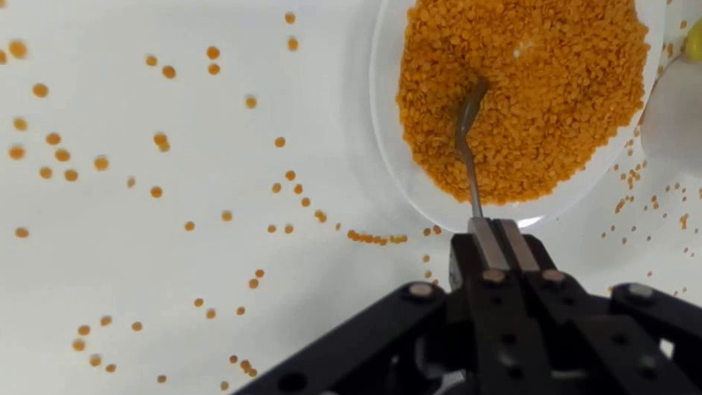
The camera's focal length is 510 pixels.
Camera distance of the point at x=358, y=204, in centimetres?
about 25.6 cm
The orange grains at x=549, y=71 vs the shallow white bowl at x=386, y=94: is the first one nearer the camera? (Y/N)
N
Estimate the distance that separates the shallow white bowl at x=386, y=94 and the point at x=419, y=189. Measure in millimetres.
about 52 mm
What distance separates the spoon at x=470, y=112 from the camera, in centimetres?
about 24.7 cm
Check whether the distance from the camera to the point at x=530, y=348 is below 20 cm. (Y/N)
Y
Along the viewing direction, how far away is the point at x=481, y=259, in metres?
about 0.139 m
